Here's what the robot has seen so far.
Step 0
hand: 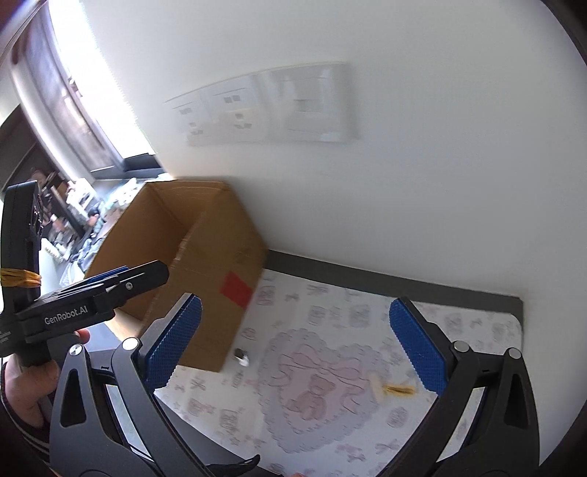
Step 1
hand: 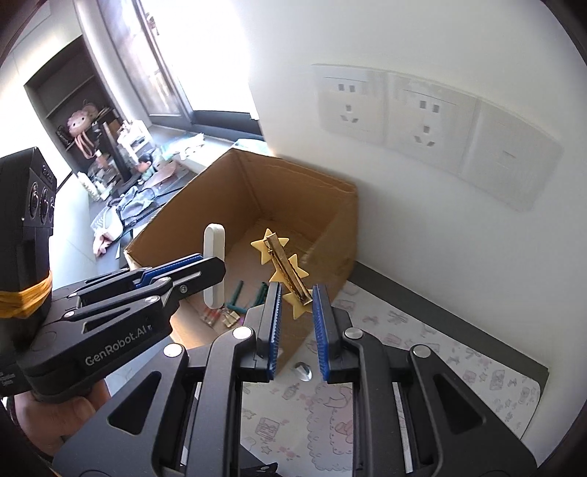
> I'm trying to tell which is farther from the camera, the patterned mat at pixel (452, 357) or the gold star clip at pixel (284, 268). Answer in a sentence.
Between the patterned mat at pixel (452, 357) and the gold star clip at pixel (284, 268), the object deeper in the scene is the patterned mat.
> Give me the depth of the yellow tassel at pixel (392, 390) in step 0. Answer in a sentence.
Relative to the camera, the yellow tassel at pixel (392, 390) in step 0 sits at a depth of 281 millimeters.
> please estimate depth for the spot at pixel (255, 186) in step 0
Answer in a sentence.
The spot at pixel (255, 186) in step 0 appears at a camera distance of 347 millimeters.
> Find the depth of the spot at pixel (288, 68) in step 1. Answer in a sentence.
Measured from the camera, the spot at pixel (288, 68) in step 1 is 223 millimeters away.
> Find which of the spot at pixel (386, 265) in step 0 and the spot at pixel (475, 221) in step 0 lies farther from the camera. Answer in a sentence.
When the spot at pixel (386, 265) in step 0 and the spot at pixel (475, 221) in step 0 are compared by camera distance, the farther is the spot at pixel (386, 265) in step 0.
